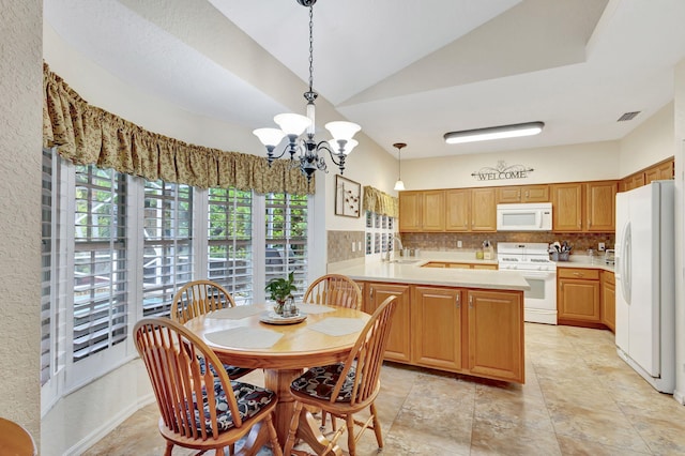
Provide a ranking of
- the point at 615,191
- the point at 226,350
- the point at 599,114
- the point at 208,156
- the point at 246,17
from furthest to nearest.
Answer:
the point at 615,191
the point at 599,114
the point at 208,156
the point at 246,17
the point at 226,350

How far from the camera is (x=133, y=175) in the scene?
2.23 metres

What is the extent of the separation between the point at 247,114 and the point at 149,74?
0.81 meters

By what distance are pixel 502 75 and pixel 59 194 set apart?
3.17m

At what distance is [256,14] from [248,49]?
0.74ft

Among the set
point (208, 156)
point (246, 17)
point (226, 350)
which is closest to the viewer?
point (226, 350)

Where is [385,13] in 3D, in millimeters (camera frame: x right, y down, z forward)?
(323, -1601, 2449)

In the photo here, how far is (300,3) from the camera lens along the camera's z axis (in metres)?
2.13

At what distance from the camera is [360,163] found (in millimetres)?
4191

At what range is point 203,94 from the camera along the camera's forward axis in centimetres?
243

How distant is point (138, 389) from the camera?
2.38 m

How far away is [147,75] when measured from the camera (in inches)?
84.3

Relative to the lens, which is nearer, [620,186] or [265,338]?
[265,338]

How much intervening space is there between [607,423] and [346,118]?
11.1ft

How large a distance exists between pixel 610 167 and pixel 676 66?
97.8 inches

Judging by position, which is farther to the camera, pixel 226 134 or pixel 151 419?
pixel 226 134

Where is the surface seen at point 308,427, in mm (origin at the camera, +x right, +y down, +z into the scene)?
(-189, 1120, 1843)

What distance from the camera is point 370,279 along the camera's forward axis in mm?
3184

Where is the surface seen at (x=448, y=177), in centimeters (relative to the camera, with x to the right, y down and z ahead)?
(182, -87, 561)

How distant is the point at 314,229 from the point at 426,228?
9.43 ft

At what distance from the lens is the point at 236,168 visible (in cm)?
294

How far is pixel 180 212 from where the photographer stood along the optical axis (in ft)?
8.79

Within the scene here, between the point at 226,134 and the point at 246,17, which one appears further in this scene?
the point at 226,134
